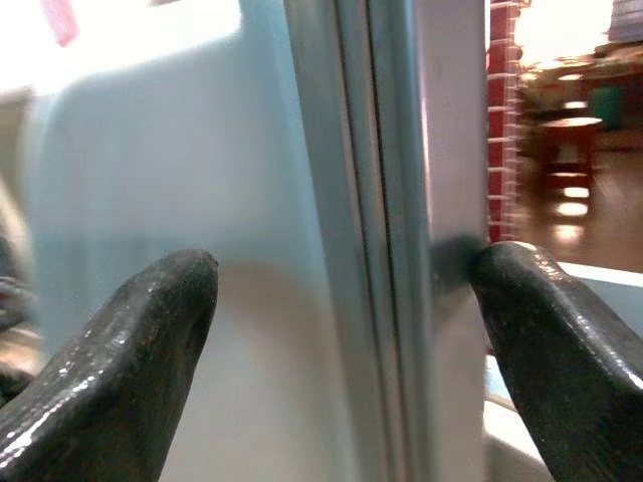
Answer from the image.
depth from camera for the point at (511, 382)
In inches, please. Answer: 3.3 in, roughly.
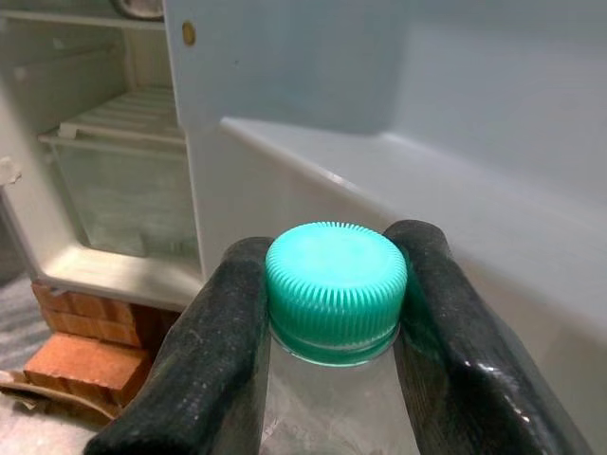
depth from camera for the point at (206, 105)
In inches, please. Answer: 11.6 in, roughly.
